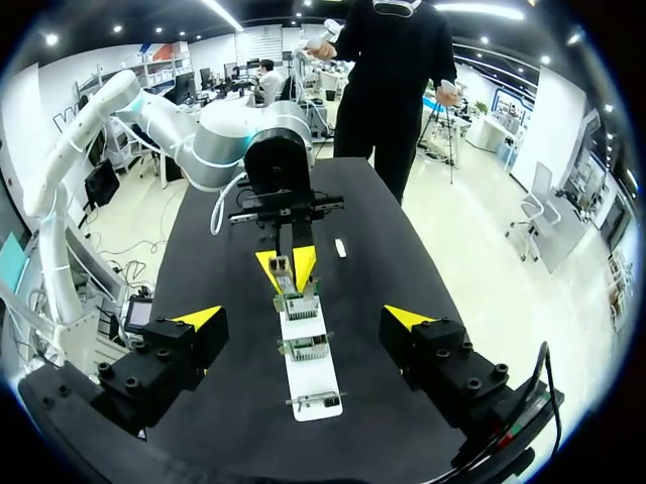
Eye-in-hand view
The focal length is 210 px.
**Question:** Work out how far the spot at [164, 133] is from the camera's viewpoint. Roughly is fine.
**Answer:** Roughly 0.34 m from the viewpoint.

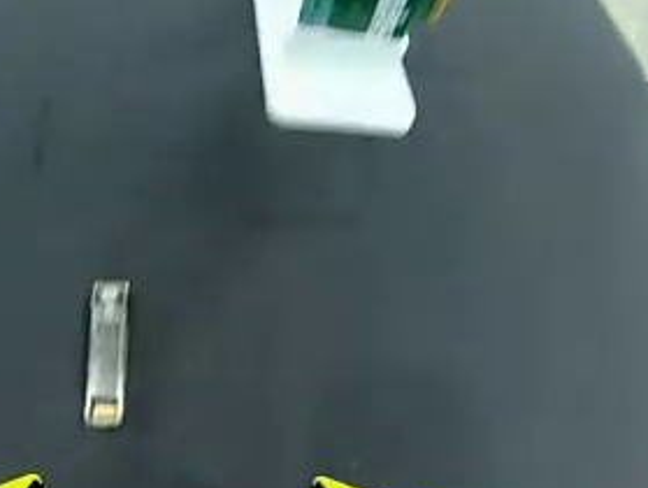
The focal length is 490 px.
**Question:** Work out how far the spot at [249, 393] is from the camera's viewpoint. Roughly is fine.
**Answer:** Roughly 0.19 m from the viewpoint.

